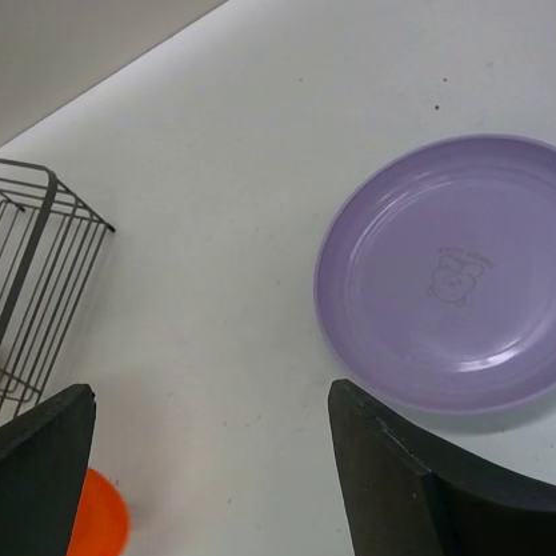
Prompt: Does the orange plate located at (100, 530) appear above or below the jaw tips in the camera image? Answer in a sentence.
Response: In the camera image, the orange plate located at (100, 530) is below the jaw tips.

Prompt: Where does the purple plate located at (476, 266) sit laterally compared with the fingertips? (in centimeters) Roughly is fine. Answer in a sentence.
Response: The lateral offset of the purple plate located at (476, 266) from the gripper fingertips is 18 centimeters right.

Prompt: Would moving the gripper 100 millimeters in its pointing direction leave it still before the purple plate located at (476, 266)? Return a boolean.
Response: true

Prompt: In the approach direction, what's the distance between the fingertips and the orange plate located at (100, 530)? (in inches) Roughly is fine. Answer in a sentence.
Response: The gripper's remaining advance to be level with the orange plate located at (100, 530) is 2 inches.

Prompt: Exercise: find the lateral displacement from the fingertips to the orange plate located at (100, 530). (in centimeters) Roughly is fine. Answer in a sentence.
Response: Relative to the jaws, the side-to-side position of the orange plate located at (100, 530) is 9 centimeters left.

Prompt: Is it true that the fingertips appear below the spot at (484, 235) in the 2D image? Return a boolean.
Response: True.

